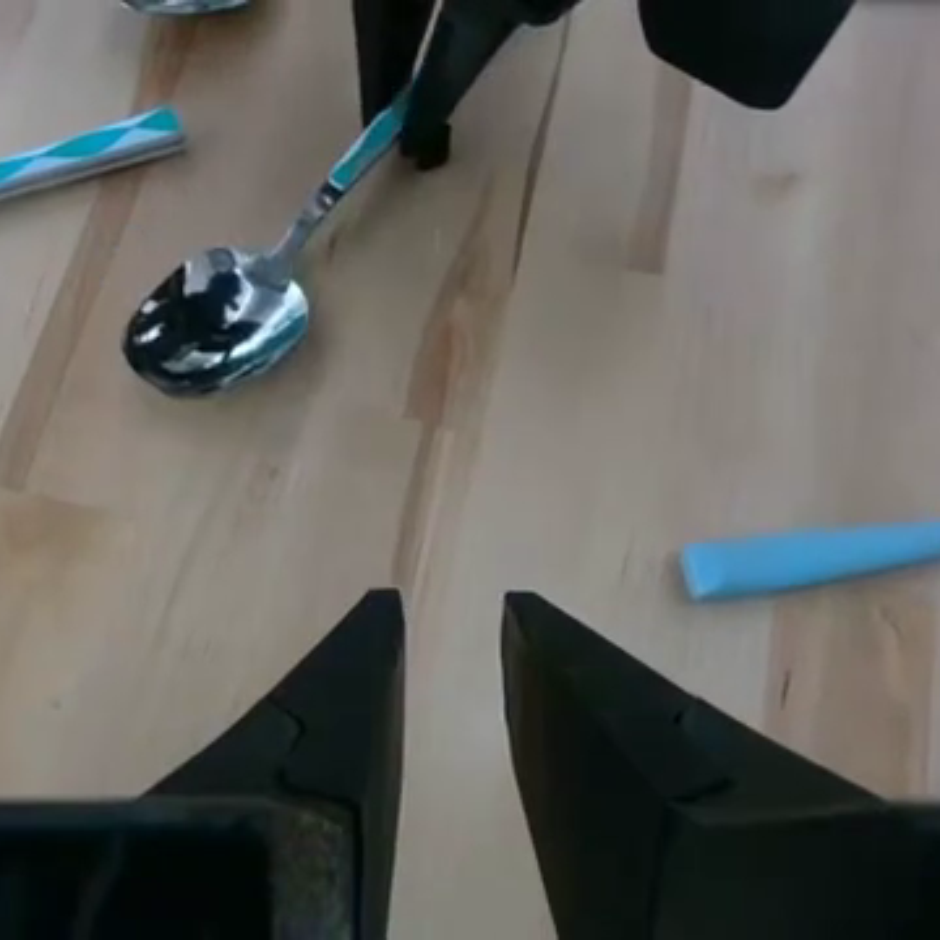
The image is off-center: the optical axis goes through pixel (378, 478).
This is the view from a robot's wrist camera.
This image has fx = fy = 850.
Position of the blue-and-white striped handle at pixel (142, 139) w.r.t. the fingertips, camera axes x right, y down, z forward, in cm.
(-8.1, -12.1, 14.5)
